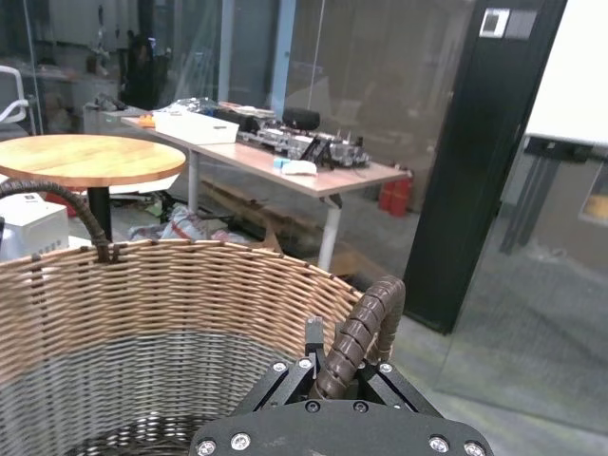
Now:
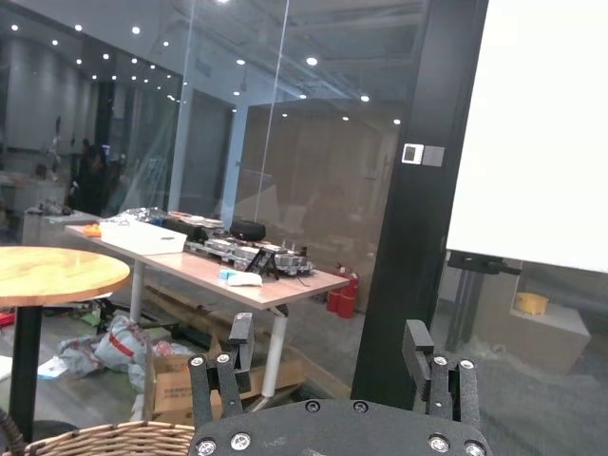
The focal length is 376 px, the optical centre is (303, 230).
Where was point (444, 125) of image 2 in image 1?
out of view
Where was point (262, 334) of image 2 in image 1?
[315, 228]
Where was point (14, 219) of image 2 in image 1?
[75, 118]
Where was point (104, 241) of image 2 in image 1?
[159, 132]
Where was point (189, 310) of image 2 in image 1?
[243, 204]
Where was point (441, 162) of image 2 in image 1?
[529, 34]
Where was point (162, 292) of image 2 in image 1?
[217, 186]
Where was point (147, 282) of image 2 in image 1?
[202, 177]
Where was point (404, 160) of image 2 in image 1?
[482, 32]
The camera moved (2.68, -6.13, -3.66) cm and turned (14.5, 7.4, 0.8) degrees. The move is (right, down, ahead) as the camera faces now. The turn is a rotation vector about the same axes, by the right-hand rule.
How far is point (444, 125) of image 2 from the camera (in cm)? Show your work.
In image 1: out of view, so can't triangulate
Depth ≈ 158.6 cm
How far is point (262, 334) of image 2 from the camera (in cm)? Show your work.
In image 1: (315, 228)
Lens distortion: small
Without the rotation = (315, 228) rotated by (-14.5, -7.4, -0.8) degrees = (266, 326)
Shift in y = 326 - 334 = -8 px, too small to triangulate
Depth ≈ 237.5 cm
